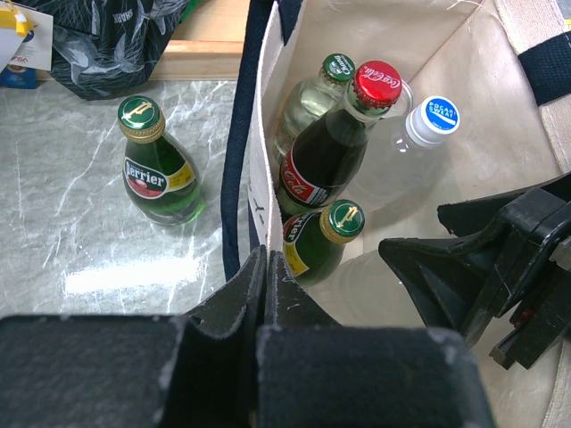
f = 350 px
Between the point at x=306, y=267 and the point at x=508, y=230, the one lying at greater depth is the point at x=306, y=267.
The point at x=100, y=242 and the point at x=341, y=26 sit about 32 centimeters from each other.
In this image, the depth of the point at x=267, y=92 is roughly 21 centimeters.
Looking at the point at x=341, y=26 and the point at x=100, y=242, the one further back is the point at x=100, y=242.
The point at x=198, y=85 appears at a camera distance of 44 centimeters.
The point at x=544, y=188 has a depth from the camera of 18 centimeters.
From the point at x=508, y=230 to the point at x=267, y=92 it is 15 centimeters.
